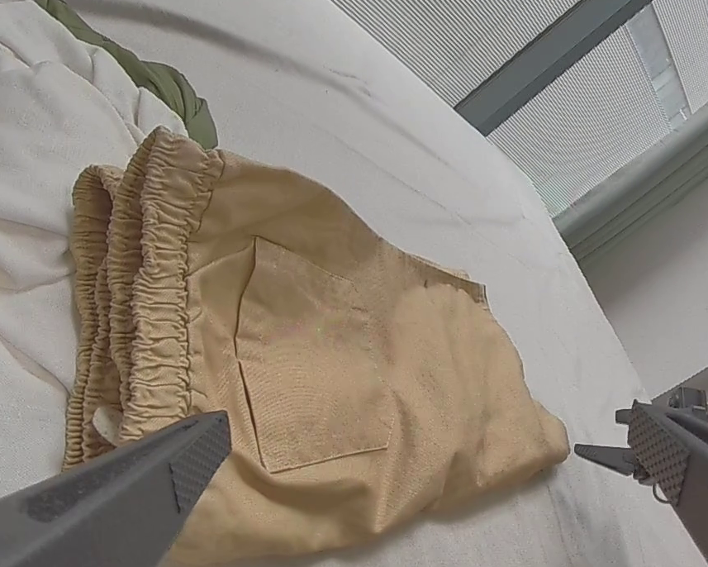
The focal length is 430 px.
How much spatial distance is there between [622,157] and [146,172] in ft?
6.381

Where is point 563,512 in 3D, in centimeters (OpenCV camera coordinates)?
(21.5, 25.8, 41.3)

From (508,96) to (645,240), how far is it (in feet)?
3.776

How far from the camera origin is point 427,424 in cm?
30.1

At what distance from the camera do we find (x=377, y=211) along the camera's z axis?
19.07 inches

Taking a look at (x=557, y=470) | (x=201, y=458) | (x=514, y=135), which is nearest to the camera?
(x=201, y=458)

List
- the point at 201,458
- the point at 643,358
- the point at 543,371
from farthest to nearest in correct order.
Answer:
the point at 643,358
the point at 543,371
the point at 201,458

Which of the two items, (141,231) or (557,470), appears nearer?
(141,231)

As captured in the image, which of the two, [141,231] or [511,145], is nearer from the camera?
[141,231]

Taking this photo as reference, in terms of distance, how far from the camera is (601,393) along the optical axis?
71.4 centimetres

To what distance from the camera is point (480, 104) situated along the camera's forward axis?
4.493 feet

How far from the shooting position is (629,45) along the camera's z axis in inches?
44.95

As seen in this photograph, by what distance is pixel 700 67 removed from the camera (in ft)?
3.989

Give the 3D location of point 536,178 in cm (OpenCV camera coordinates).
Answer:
(75.0, -41.8, 161.8)

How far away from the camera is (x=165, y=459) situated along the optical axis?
3.13 inches

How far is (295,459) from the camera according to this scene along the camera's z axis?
0.207 meters

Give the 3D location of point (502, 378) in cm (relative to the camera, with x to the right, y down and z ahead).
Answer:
(15.8, 10.7, 44.9)

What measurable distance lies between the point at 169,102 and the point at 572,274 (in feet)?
3.864

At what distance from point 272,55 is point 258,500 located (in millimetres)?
485

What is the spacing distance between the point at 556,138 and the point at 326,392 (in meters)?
1.565

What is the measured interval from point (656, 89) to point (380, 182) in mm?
1507

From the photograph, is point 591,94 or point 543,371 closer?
point 543,371

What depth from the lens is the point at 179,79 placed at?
289 millimetres
